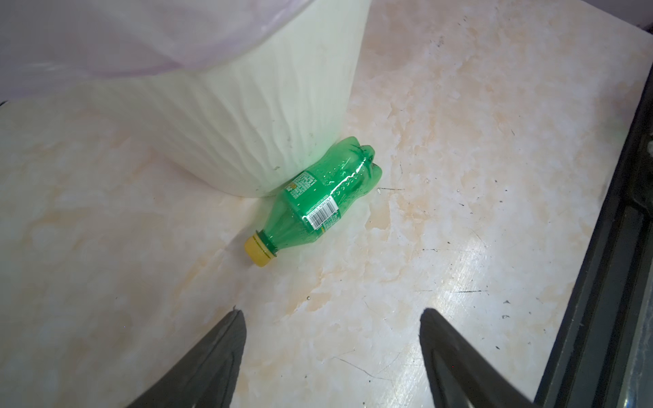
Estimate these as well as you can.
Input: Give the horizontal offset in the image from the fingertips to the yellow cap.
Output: left: 6.6 cm
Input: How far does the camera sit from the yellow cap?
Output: 21.4 cm
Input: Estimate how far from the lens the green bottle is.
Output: 21.7 cm
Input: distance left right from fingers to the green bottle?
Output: left: 0.9 cm
